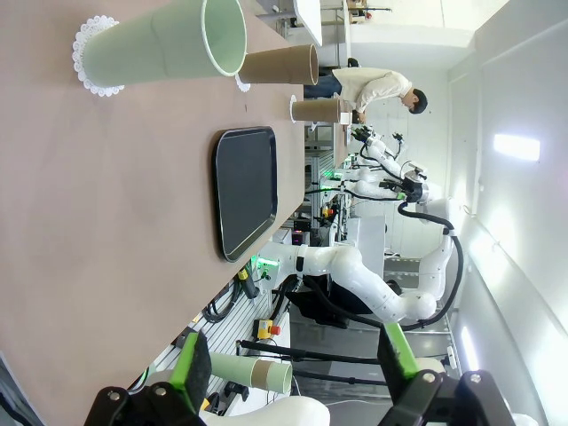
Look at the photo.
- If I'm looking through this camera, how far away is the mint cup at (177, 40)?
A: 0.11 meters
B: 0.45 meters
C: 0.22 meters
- C
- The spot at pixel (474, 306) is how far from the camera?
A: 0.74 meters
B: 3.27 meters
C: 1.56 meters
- B
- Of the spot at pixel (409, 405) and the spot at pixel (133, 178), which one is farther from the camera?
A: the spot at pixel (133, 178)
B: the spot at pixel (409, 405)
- A
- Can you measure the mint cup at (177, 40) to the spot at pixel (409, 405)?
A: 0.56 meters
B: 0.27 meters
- B
